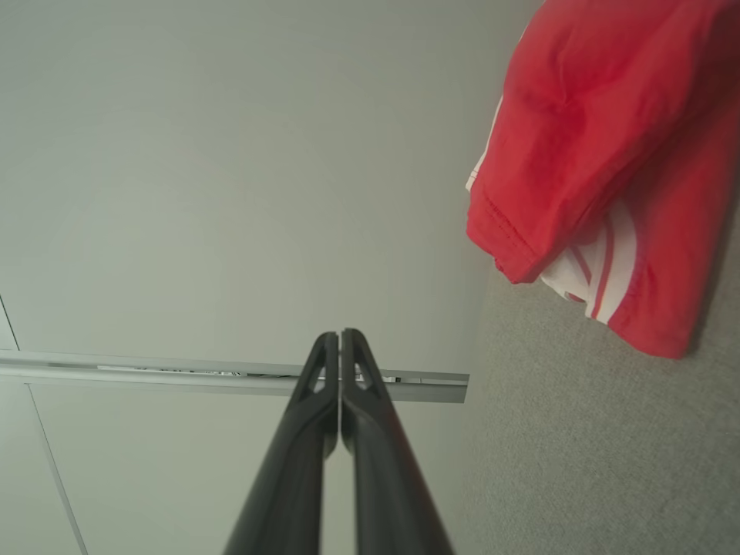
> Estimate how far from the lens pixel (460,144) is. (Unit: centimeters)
68.3
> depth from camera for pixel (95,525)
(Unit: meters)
0.866
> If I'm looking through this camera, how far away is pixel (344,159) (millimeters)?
684
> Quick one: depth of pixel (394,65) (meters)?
0.647
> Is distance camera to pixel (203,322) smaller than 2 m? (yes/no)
yes
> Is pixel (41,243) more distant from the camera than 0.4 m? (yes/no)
yes
